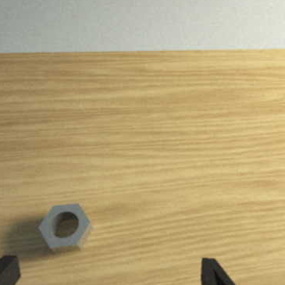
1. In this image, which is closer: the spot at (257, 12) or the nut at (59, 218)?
nut at (59, 218)
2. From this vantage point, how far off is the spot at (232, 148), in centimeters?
21.6
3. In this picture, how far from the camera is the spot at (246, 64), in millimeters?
274
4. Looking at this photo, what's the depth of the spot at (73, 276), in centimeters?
16.4
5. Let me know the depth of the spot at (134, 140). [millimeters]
219
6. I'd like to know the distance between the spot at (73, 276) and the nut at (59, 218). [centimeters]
3.6
